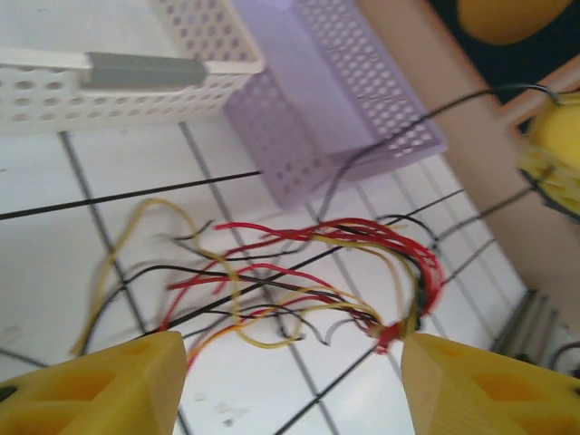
Prompt: The spot at column 386, row 274 vs the spot at column 385, row 43, which is nearer the lens?
Response: The spot at column 386, row 274

Prompt: What's the as-the-crow-flies distance from the spot at column 386, row 274 to the spot at column 313, row 81? Answer in millimetres. A rough figure will do.
Response: About 281 mm

Prompt: Is the spot at column 273, row 198 less than 580 mm from the camera? (yes/no)
Response: Yes

